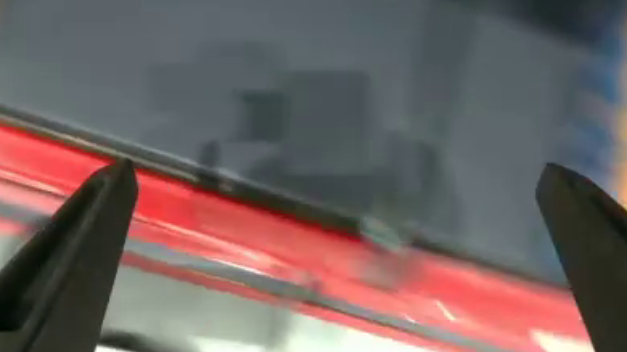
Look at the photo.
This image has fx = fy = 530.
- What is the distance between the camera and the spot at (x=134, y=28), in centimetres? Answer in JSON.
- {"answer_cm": 26.7}
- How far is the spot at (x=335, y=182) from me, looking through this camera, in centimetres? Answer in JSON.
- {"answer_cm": 26.2}
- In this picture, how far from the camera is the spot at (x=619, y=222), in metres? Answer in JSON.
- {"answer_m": 0.103}
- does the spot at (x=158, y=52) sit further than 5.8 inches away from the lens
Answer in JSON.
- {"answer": true}
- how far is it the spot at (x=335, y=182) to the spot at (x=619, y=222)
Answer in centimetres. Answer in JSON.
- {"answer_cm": 16.6}
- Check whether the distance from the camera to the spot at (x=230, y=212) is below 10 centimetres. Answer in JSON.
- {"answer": false}
